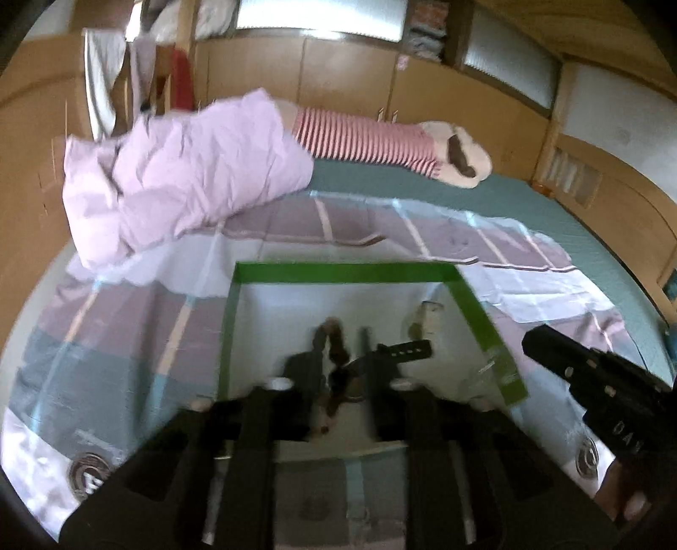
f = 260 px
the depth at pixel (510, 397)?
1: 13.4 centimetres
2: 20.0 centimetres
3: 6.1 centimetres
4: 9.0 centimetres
2
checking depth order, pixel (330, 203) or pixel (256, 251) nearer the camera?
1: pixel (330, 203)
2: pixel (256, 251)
2
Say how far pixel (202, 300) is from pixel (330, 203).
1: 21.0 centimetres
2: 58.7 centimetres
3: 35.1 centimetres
3
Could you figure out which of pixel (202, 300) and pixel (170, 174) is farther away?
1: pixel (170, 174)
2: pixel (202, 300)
1
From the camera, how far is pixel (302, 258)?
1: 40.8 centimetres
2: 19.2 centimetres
1
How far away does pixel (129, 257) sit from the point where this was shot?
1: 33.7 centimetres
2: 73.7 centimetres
1
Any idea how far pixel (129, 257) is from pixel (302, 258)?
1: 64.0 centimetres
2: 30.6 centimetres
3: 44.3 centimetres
2
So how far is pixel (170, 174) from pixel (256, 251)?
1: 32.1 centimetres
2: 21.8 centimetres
2
